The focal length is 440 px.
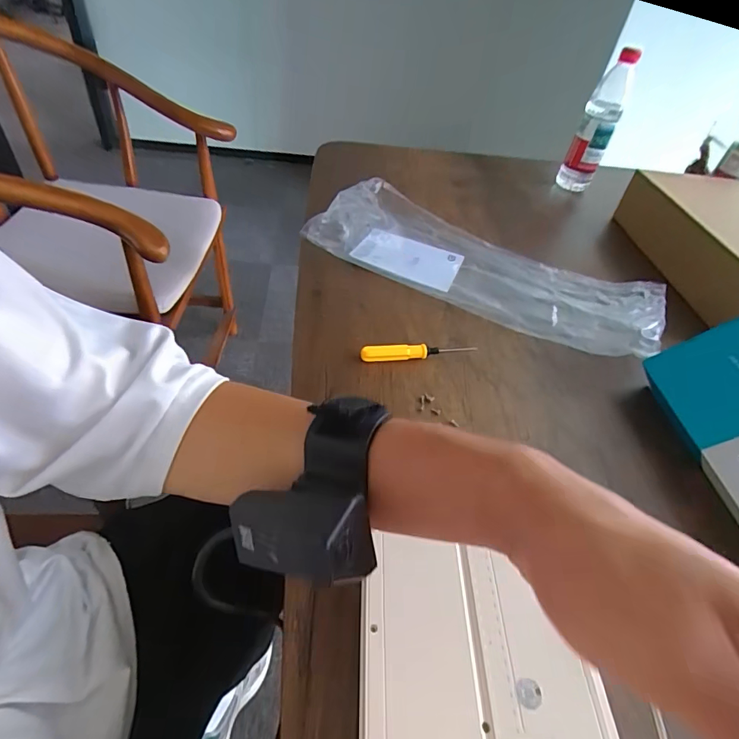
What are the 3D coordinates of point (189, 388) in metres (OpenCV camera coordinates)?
(-0.104, 0.011, 0.253)

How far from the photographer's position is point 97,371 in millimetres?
234

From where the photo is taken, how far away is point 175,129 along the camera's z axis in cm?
212.8

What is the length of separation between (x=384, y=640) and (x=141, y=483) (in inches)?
6.92

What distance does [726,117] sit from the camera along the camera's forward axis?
800 millimetres

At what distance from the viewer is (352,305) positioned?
52.6cm

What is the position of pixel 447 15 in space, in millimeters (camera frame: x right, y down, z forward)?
(72, -325, 404)

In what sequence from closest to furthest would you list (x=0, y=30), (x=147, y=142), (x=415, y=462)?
1. (x=415, y=462)
2. (x=0, y=30)
3. (x=147, y=142)

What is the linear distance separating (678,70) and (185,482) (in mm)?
970

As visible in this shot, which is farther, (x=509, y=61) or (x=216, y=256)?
(x=216, y=256)

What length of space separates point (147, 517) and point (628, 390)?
1.827 ft

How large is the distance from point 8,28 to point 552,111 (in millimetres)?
1167

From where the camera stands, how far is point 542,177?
0.856m

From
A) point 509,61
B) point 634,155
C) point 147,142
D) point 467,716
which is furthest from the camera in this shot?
point 147,142

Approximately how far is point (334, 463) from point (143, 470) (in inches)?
5.10

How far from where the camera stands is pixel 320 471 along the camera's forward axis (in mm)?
211

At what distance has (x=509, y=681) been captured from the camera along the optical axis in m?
0.244

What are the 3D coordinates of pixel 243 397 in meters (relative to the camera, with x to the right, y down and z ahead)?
(-0.073, 0.016, 0.256)

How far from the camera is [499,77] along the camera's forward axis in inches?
25.39

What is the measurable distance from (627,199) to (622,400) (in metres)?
0.468

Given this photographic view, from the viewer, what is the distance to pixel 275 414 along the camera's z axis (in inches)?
9.29

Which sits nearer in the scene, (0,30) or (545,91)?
(545,91)
